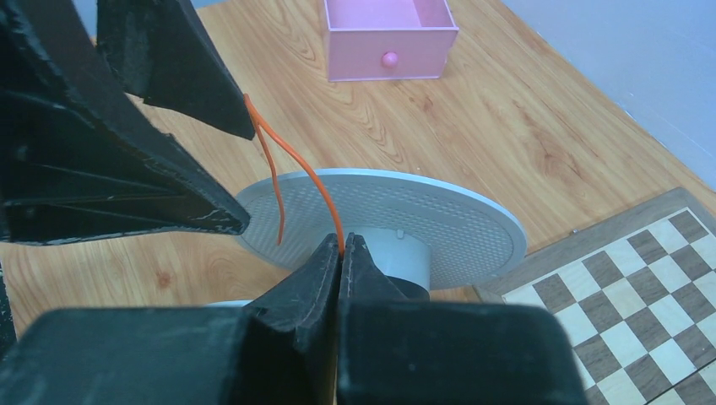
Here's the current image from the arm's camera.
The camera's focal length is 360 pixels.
Could you check if point (358, 229) is closer to the camera than 10 cm?
No.
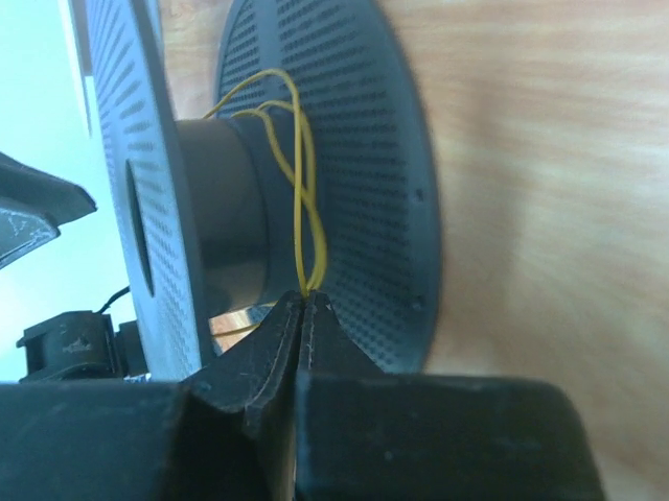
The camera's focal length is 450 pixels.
Could you check if point (431, 277) is closer to the camera than 30 cm?
Yes.
